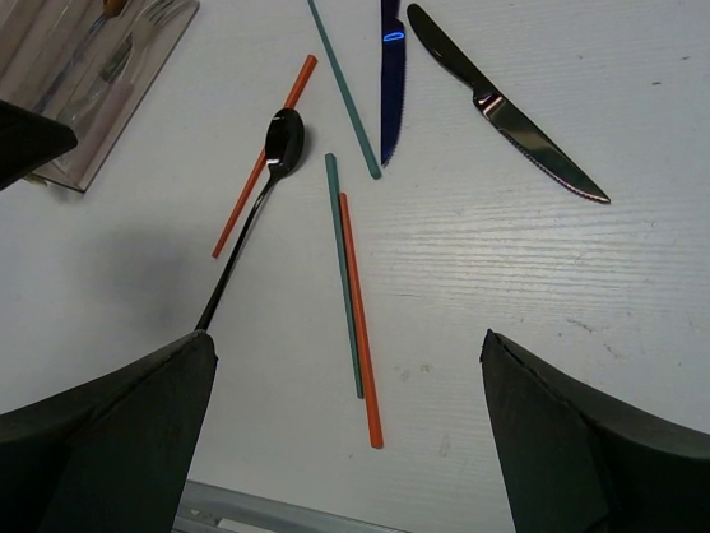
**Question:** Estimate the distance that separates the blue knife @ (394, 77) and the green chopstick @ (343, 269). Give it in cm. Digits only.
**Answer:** 15.1

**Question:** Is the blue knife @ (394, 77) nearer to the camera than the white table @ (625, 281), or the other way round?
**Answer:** white table

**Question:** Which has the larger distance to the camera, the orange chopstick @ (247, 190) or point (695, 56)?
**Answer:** orange chopstick @ (247, 190)

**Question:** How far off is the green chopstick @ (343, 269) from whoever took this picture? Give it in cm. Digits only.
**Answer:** 36.9

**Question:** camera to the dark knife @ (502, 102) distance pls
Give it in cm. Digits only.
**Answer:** 34.2

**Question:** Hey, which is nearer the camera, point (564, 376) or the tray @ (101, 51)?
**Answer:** point (564, 376)

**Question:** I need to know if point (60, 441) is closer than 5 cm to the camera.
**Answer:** Nope

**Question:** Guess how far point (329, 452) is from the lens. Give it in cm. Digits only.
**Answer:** 34.8

